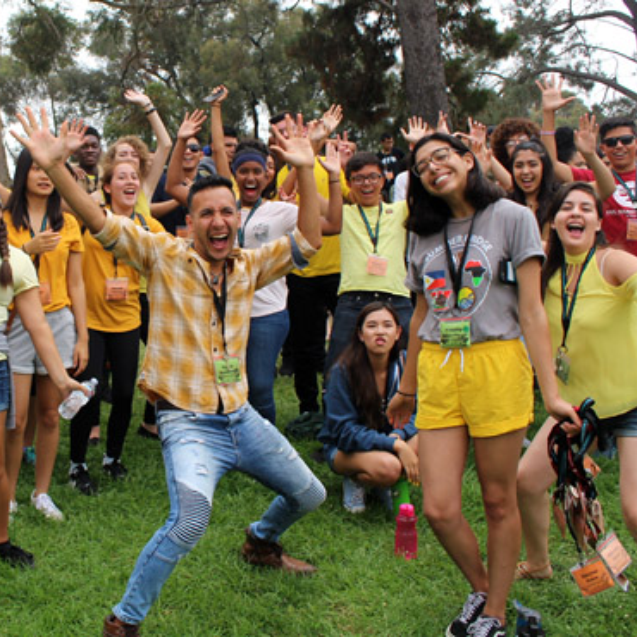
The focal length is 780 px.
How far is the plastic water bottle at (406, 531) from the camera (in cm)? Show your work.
Opposite edges: (406, 503), (406, 560)
True size: about 33.9 cm
Size in the image = 560 - 503 = 57 px
Depth = focal length * true size / size in the image = 780 * 33.9 / 57 = 463.9 cm
